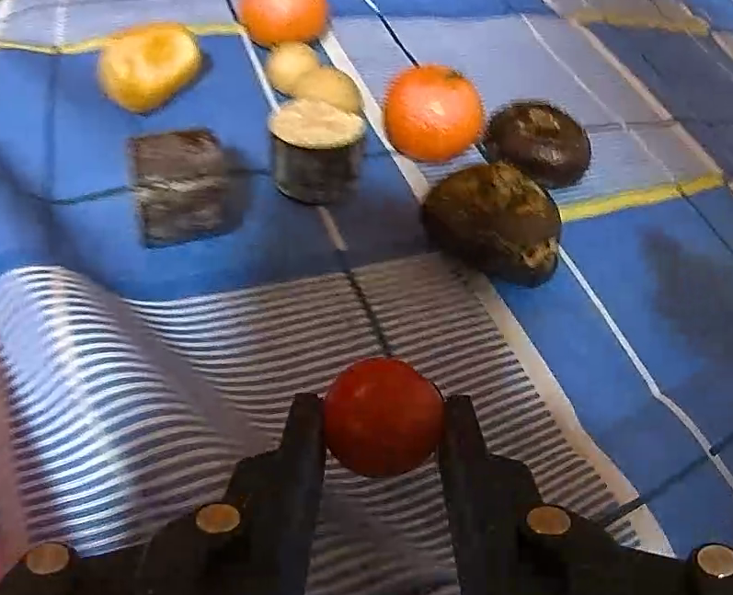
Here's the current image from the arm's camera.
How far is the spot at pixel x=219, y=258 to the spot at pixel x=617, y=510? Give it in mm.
139

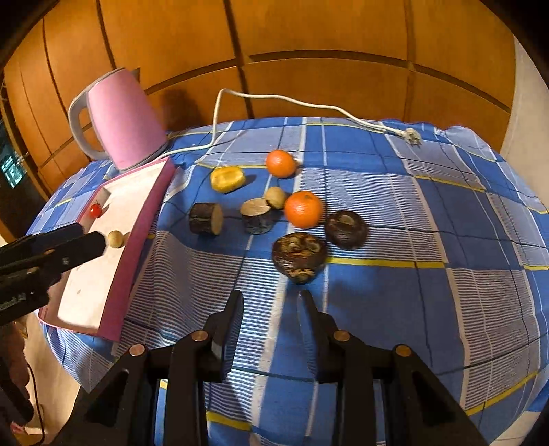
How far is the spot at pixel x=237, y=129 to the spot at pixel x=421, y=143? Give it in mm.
388

